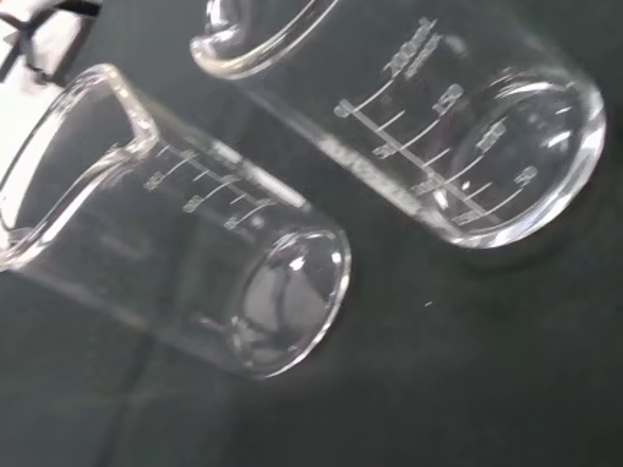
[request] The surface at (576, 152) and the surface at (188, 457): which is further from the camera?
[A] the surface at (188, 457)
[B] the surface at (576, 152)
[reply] A
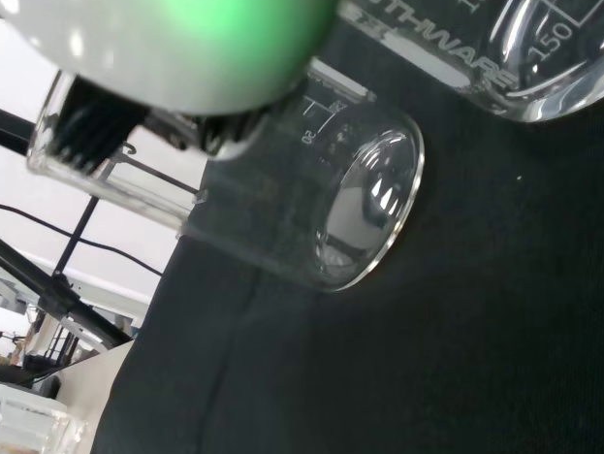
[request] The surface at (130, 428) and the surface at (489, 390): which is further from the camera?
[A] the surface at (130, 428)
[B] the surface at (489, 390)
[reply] A
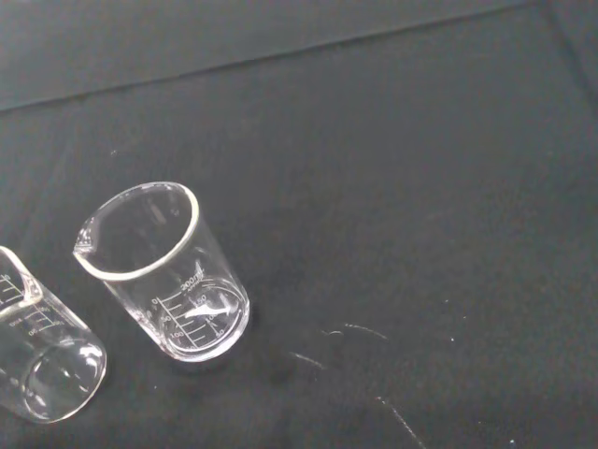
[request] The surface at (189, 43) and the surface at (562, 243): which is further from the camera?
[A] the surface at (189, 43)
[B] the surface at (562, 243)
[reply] A
